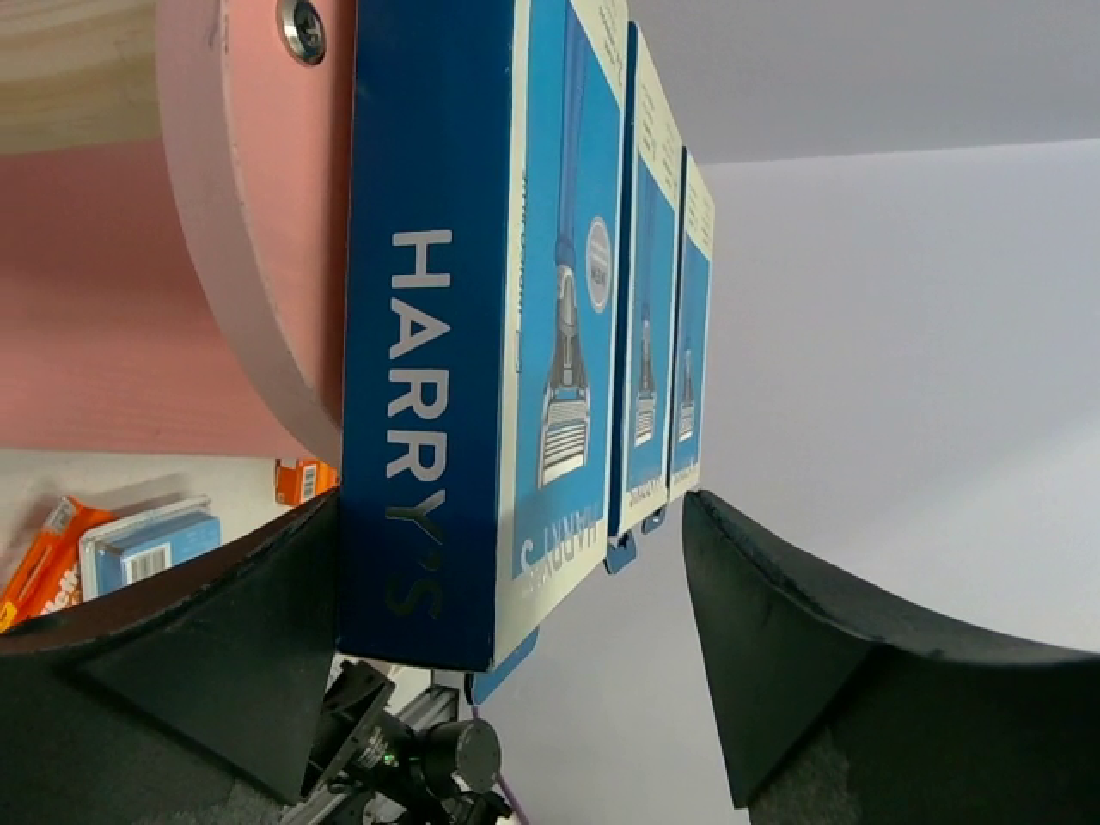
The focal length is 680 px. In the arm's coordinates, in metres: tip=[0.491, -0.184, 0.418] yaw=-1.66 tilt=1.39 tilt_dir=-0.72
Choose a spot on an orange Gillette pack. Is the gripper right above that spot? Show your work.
Orange Gillette pack: at (43, 585)
Spot straight below the gripper: (523, 498)
Error right in the image ≈ 0.158 m (measured parallel to the ground, though from here the point appears left of the landing spot)
Error up in the image ≈ -0.080 m
Image right, in the arm's axes = (cos(yaw), sin(yaw)) = (cos(-1.66), sin(-1.66)) = (-0.089, -0.996)
Image up, in the arm's axes = (-sin(yaw), cos(yaw)) = (0.996, -0.089)
Move = error right × image right + error up × image up = 0.158 × (-0.089, -0.996) + (-0.080) × (0.996, -0.089) = (-0.094, -0.150) m
New position = tip + move = (0.491, -0.184) + (-0.094, -0.150) = (0.397, -0.334) m
Length of the move = √((-0.094)² + (-0.150)²) = 0.177 m
Lined up (within 0.02 m)? 0.177 ≥ 0.02, so no
